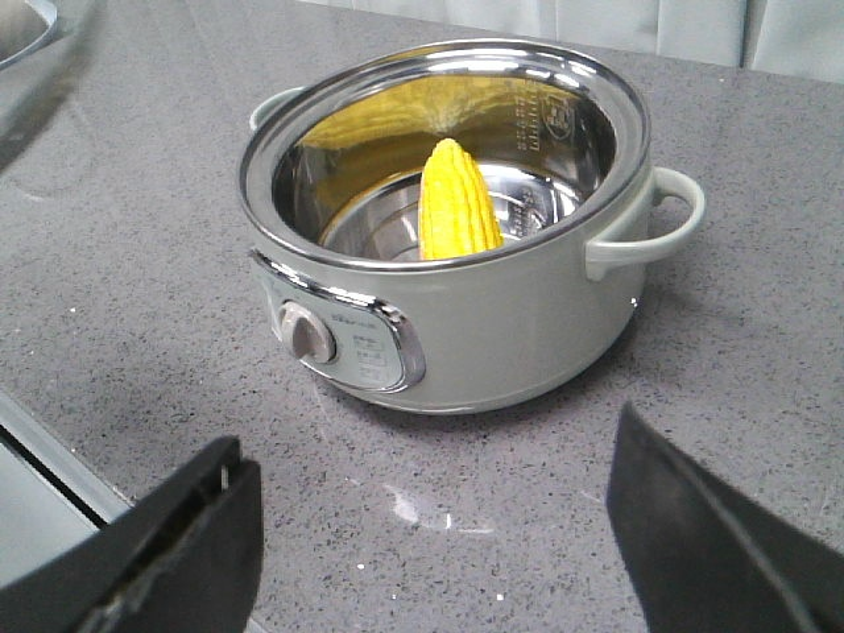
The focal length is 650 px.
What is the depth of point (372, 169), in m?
0.47
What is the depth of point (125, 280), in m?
0.55
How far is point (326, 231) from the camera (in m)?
0.46
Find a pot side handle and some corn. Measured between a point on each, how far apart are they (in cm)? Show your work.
Pot side handle: pixel (604, 253), depth ≈ 31.1 cm
Corn: pixel (458, 224), depth ≈ 38.3 cm
Offset across the image ≈ 6.9 cm
Depth offset = 38.3 - 31.1 = 7.2 cm
Straight-line distance = sqrt(offset across the image^2 + depth offset^2) = sqrt(6.9^2 + 7.2^2) = 10.0 cm
